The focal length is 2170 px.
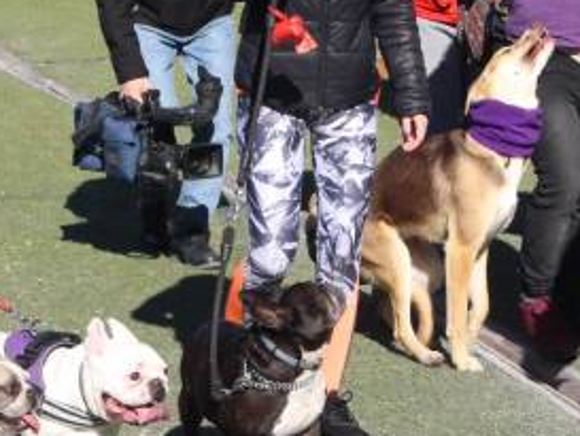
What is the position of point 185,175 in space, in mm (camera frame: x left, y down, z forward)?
(357, -146, 7445)

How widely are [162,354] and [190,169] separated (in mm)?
749

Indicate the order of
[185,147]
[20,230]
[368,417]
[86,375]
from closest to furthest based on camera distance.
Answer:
[86,375] → [368,417] → [185,147] → [20,230]

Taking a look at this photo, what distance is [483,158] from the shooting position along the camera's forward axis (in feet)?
21.3

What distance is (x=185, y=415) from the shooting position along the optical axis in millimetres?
5745

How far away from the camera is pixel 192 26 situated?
8086 millimetres

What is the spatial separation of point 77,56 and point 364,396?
765 cm

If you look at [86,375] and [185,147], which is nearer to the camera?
[86,375]

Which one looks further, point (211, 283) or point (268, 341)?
point (211, 283)

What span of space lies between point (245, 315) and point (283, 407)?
0.92ft

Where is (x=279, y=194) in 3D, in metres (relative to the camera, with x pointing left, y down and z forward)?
(0.03, -0.06, 5.97)

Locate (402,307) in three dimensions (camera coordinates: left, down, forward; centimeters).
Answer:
(-36, 28, 685)

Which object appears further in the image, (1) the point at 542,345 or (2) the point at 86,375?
(1) the point at 542,345

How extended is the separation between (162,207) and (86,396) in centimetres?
327

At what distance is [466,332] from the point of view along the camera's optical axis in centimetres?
679

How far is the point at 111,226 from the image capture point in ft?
29.3

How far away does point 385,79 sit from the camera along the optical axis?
6356 mm

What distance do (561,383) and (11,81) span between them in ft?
21.9

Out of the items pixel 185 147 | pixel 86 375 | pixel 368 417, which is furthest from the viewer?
pixel 185 147

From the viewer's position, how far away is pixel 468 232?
260 inches

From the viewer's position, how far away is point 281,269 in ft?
19.7

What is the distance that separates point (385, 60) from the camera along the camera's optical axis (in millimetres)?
6030

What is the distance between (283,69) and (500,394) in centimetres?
134
